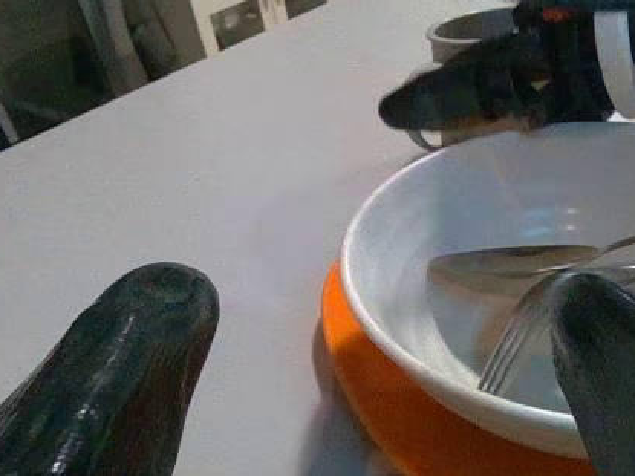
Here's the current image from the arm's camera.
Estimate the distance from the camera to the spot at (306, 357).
27.1 cm
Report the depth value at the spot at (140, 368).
7.0 cm
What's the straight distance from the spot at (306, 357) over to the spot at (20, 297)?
19.0 cm
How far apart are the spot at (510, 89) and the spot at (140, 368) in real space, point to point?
23.1 cm
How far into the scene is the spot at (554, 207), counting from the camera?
25.4 cm
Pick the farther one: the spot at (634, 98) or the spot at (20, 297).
The spot at (20, 297)
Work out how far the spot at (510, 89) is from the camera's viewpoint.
26.2 cm
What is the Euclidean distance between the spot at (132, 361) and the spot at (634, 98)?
23.2 cm
